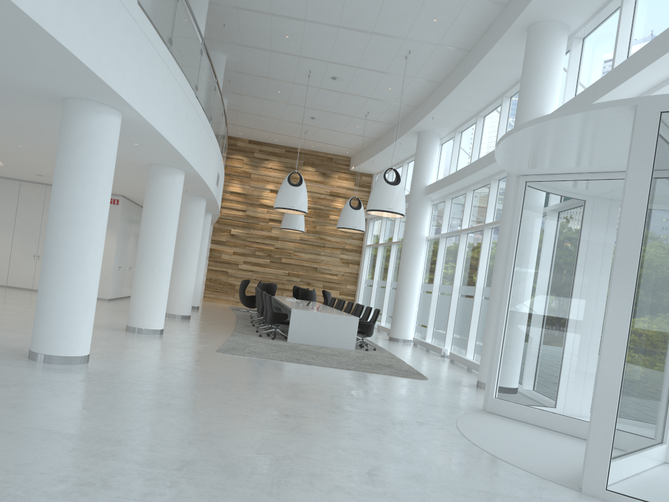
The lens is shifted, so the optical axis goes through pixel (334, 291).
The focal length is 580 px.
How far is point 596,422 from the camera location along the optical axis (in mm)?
4600

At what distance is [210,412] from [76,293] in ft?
8.28

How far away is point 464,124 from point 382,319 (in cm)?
788

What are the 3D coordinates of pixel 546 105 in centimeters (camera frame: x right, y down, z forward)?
(347, -303, 948)

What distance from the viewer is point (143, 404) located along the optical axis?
548cm

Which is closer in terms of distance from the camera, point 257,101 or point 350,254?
point 257,101

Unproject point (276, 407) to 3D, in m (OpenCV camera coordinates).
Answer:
(-0.62, 1.23, 6.13)

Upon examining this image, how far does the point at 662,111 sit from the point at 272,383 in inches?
204

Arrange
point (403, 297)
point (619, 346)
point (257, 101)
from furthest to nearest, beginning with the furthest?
1. point (257, 101)
2. point (403, 297)
3. point (619, 346)

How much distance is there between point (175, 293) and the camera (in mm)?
14359

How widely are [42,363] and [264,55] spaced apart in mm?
10091

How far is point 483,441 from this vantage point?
19.3 ft

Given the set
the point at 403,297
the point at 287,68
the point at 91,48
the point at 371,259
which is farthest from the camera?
the point at 371,259

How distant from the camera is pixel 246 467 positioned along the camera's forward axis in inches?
162

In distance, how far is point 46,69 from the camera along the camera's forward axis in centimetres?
580

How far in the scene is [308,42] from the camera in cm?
1303

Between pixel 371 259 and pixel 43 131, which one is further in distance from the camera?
pixel 371 259

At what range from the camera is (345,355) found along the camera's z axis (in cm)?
1148

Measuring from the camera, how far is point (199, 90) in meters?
10.2

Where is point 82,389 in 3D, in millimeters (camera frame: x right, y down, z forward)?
(-2480, 972, 5706)

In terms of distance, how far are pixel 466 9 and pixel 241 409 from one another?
28.3 ft

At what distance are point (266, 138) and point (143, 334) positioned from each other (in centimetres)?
1403

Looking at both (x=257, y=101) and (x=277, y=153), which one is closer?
(x=257, y=101)
